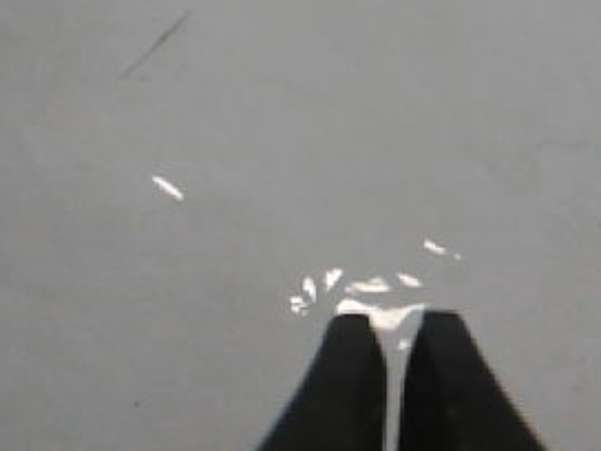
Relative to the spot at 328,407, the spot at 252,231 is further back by 11 centimeters.
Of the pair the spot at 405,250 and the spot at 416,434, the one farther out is the spot at 405,250.
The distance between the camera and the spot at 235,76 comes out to 21 centimeters.
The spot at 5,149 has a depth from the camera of 20 centimeters.
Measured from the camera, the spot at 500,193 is 22 centimeters away.
